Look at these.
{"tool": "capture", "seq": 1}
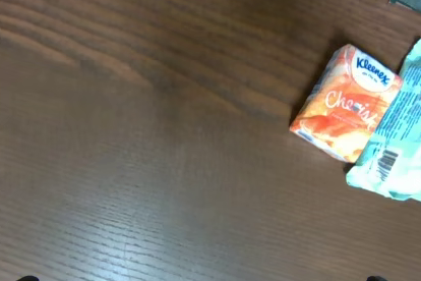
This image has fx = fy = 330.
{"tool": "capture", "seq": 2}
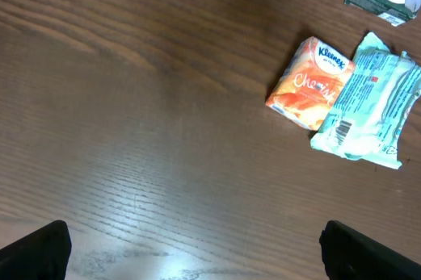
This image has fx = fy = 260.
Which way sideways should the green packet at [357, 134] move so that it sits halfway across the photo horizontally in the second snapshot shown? Left
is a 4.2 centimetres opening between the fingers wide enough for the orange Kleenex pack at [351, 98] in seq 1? No
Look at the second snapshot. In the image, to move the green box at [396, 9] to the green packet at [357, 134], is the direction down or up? Down
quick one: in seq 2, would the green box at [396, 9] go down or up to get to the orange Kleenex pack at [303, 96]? Down
